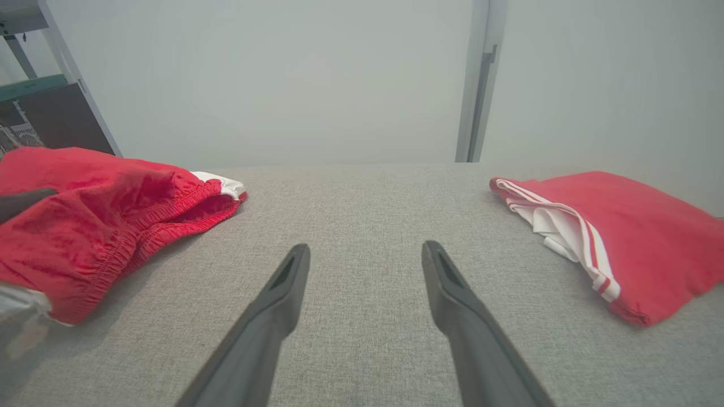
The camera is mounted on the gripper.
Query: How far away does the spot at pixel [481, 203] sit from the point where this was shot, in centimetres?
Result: Close to 31.7 cm.
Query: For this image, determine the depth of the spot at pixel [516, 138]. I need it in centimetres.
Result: It's about 69.3 cm away.
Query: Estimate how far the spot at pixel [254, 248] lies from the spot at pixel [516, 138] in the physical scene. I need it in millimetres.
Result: Estimated: 680 mm.
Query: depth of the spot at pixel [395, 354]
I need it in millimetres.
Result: 175 mm, roughly.
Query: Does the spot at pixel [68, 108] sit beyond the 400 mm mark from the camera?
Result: yes
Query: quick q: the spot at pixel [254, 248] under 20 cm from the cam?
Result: no
